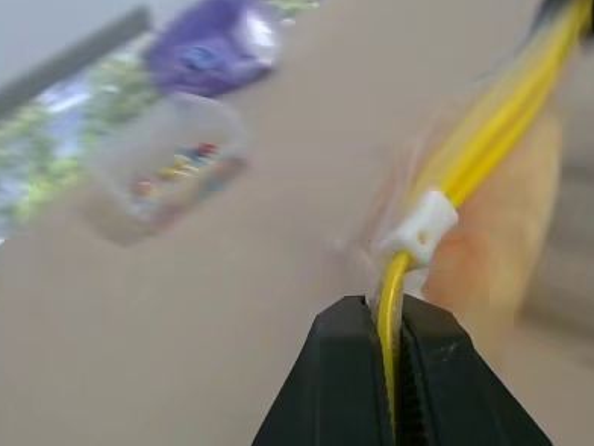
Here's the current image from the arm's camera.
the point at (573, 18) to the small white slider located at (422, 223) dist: 103 mm
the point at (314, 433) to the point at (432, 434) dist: 13 mm
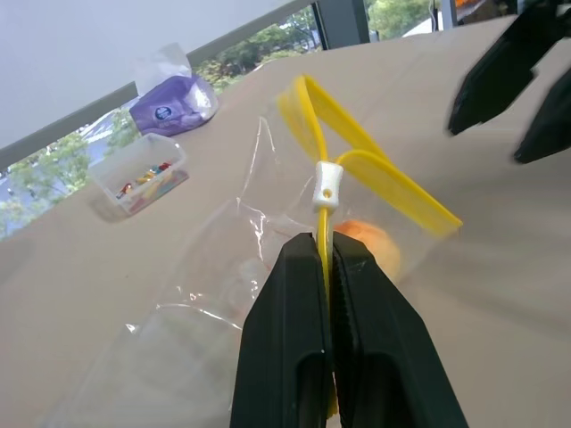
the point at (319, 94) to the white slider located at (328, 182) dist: 37 mm
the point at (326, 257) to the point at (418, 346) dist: 27 mm
